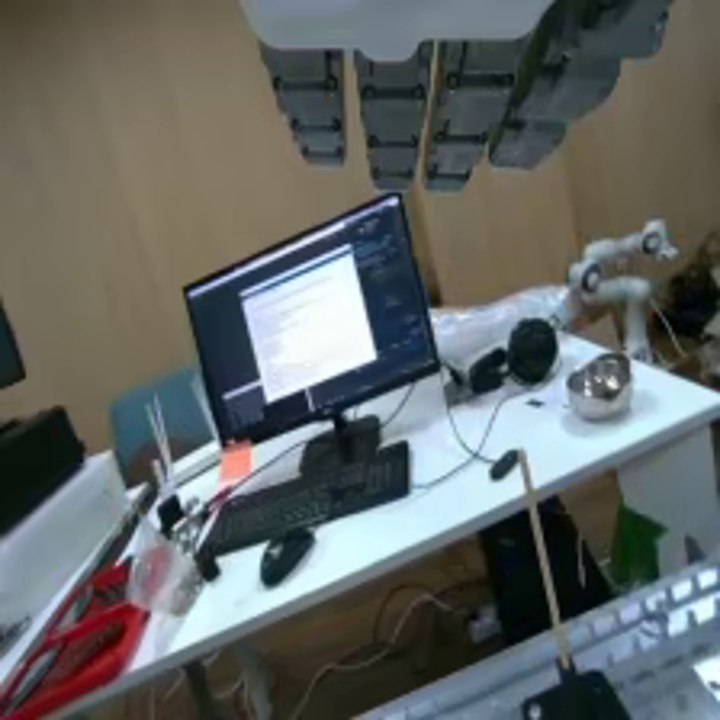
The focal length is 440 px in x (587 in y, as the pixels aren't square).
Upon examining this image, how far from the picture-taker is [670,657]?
0.356 metres

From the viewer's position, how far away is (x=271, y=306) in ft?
3.410

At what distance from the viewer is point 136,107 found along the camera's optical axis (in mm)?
2522

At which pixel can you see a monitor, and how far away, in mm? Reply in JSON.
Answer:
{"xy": [316, 329], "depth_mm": 1033}

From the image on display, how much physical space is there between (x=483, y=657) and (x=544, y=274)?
1762 millimetres

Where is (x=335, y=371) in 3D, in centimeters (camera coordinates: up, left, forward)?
(-2.2, 6.8, 103.4)

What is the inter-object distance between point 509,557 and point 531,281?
1.876 meters

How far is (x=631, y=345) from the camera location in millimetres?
2565

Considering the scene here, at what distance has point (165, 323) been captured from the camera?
2731 millimetres

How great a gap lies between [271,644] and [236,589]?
1.195m

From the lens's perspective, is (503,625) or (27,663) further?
(503,625)

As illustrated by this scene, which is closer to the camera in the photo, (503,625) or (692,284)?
(503,625)

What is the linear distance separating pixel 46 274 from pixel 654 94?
3.798 meters

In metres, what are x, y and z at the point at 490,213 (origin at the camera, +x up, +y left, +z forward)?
(0.635, -0.728, 2.557)

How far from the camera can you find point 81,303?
105.75 inches

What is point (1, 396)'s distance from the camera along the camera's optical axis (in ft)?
9.029

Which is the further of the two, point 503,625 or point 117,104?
point 117,104

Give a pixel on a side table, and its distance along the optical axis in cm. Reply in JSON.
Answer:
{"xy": [467, 483], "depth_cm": 77.0}

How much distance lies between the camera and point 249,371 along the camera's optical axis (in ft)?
3.456
